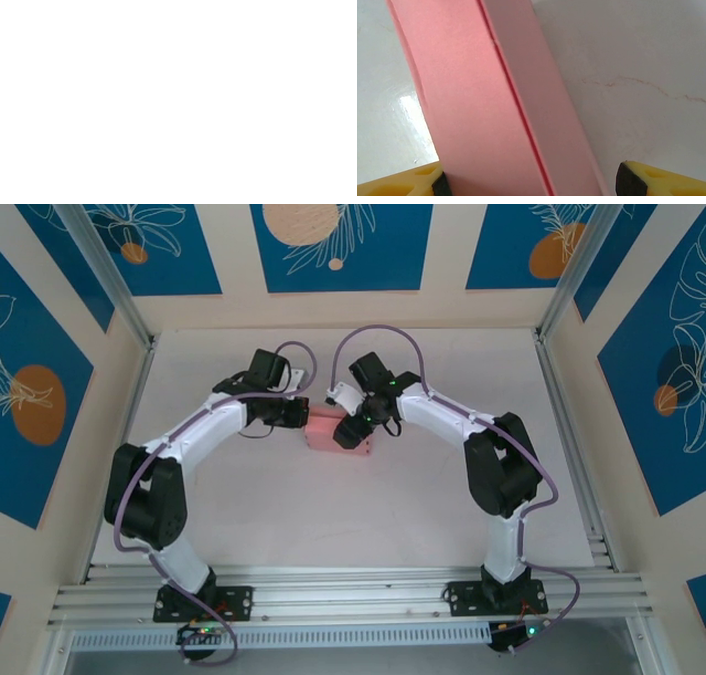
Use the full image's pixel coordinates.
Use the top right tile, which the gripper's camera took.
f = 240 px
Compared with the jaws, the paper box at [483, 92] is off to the left.
